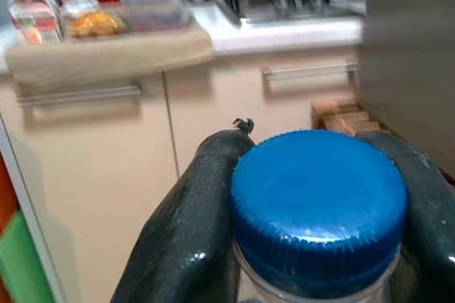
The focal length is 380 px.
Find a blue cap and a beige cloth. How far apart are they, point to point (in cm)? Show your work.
Blue cap: pixel (318, 195), depth ≈ 6.4 cm
Beige cloth: pixel (123, 56), depth ≈ 62.9 cm
Difference in the image plane ≈ 27.9 cm
Depth difference = 62.9 - 6.4 = 56.5 cm
Total distance = √(difference in the image plane² + depth difference²) = √(27.9² + 56.5²) = 63.0 cm
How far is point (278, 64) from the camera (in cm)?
73.4
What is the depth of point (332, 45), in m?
0.741
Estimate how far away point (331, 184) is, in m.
0.066
